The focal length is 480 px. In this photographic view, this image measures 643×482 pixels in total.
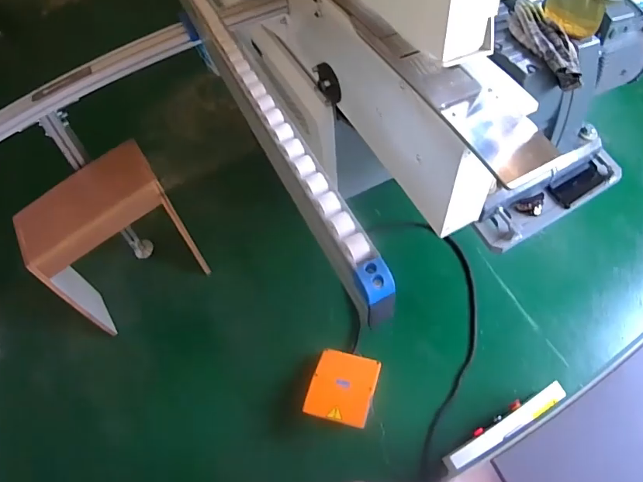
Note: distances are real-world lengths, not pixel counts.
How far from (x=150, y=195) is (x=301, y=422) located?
0.812 metres

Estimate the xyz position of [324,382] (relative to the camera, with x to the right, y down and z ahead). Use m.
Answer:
(0.006, 0.405, 1.324)

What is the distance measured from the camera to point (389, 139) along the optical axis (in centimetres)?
95.5

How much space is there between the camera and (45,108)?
1.076 meters

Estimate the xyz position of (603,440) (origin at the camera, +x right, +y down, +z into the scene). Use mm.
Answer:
(372, 269, 515)

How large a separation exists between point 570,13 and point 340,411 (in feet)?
3.813

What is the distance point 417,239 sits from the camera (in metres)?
1.660

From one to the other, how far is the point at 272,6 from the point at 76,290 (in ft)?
3.515

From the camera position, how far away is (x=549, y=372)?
4.595 ft

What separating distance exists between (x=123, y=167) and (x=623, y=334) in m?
1.715

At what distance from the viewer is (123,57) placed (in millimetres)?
1082

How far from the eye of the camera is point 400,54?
816 mm

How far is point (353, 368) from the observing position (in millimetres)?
1372

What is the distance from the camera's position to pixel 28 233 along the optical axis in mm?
1144

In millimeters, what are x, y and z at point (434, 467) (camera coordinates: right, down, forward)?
(332, 686, 1300)

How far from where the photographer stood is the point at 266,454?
135.1cm

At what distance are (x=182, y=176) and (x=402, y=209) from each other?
2.977ft
